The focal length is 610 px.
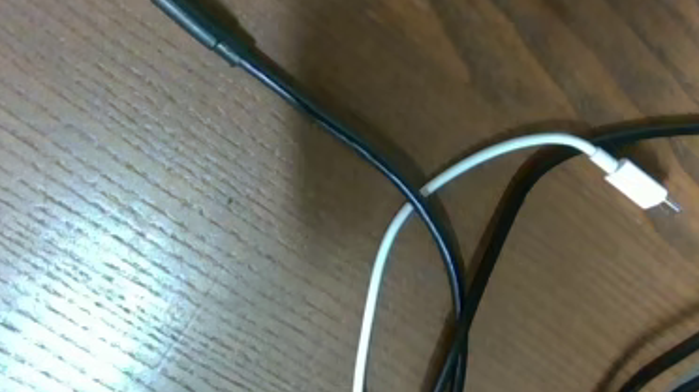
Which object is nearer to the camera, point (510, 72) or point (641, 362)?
point (510, 72)

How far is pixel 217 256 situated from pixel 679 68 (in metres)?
0.149

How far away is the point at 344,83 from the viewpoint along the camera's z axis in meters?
0.171

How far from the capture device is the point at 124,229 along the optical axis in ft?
0.563

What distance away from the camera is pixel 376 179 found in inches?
6.95

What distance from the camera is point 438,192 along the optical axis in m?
0.179

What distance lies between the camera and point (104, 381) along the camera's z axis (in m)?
0.178

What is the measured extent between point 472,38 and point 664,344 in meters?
0.122

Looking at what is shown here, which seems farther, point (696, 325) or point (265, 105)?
point (696, 325)

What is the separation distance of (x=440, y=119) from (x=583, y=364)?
0.314ft

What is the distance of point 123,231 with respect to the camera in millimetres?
172

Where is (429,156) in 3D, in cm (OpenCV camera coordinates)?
(2.3, -1.1, 17.7)

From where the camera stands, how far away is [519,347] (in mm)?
191

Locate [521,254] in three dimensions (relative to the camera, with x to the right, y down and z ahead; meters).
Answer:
(0.054, 0.018, 0.185)

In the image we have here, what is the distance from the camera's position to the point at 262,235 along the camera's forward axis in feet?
0.578

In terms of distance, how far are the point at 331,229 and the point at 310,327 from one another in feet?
0.100

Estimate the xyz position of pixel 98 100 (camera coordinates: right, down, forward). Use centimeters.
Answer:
(-6.4, -2.4, 16.6)

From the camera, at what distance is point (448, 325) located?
0.187 m

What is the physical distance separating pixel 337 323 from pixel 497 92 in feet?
0.271
